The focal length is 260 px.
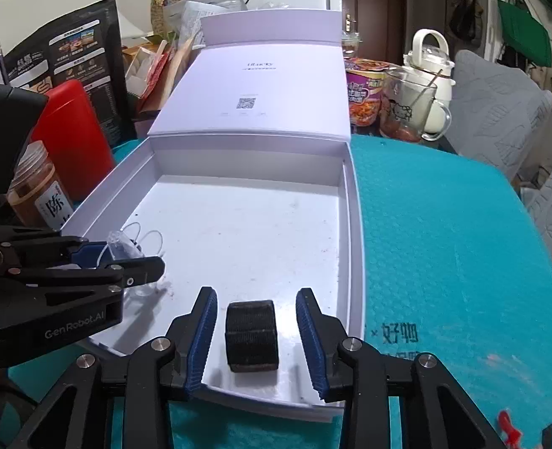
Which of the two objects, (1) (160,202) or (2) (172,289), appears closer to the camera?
(2) (172,289)

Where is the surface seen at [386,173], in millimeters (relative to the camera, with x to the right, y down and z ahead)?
(130, -59, 281)

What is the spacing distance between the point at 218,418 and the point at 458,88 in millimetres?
942

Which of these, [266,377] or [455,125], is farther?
[455,125]

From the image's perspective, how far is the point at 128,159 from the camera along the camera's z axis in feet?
0.765

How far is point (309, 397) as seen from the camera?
0.427 feet

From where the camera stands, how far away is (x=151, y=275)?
0.161 meters

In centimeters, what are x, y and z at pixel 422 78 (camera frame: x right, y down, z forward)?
(24.2, -23.3, 32.3)

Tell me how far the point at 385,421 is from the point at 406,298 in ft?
0.487

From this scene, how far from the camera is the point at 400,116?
1.083 feet

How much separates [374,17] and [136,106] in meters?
3.754

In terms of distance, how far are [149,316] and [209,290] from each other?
0.296 feet

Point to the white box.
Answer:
[350,208]

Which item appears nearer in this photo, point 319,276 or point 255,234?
point 319,276

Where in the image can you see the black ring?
(251,337)

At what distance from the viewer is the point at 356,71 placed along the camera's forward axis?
33.5 centimetres

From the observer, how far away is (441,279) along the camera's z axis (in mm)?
185

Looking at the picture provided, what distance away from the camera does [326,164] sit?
0.828ft

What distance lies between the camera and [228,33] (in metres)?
0.330
